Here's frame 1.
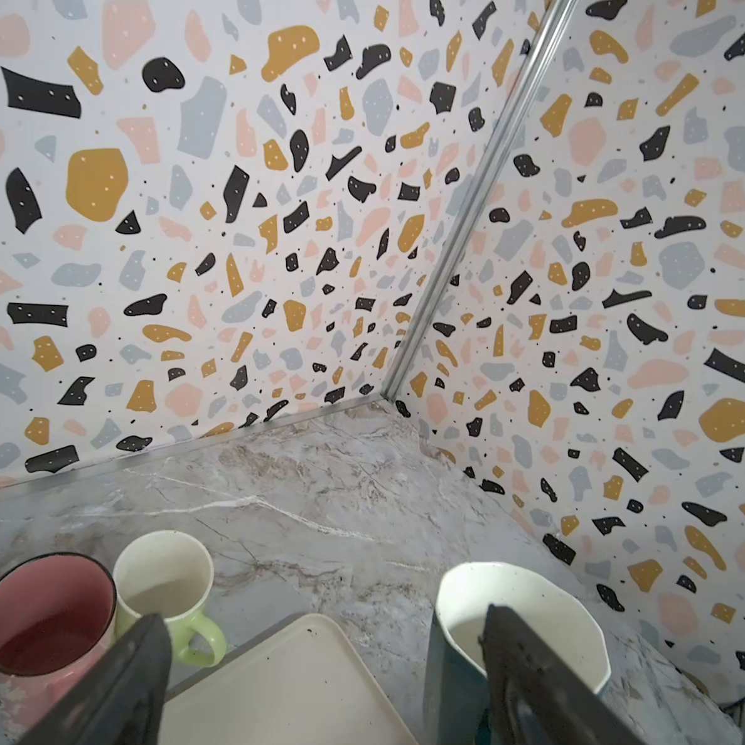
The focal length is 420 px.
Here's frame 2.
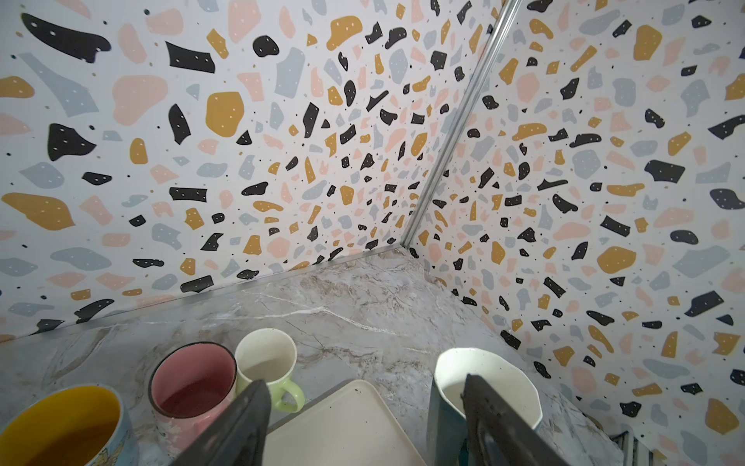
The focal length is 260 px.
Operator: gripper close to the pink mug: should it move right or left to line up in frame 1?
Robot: left
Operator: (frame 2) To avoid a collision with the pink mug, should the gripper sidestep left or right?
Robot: right
